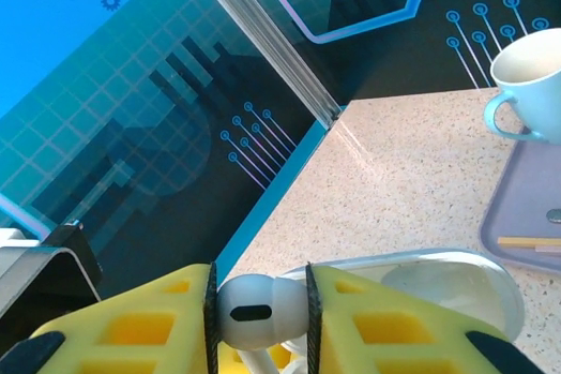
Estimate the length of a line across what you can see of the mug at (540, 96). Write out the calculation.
Real size ≈ 11.6 cm
Endpoints: (540, 31), (540, 140)
Size in the image = 140 - 31 = 109 px
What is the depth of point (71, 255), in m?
0.112
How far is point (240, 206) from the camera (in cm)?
78.5
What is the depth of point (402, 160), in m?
0.602
